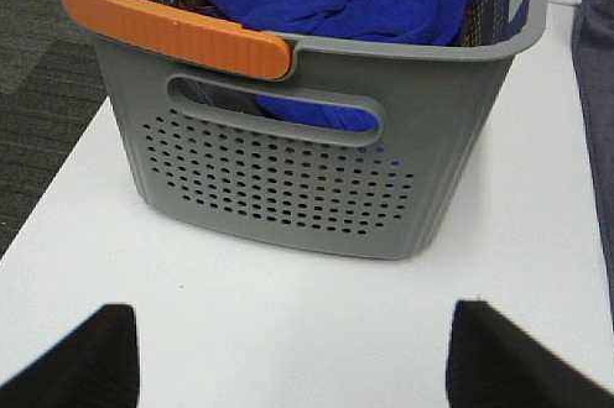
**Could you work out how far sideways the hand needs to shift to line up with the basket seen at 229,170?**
3.6 cm left

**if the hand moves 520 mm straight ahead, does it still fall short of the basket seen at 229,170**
No

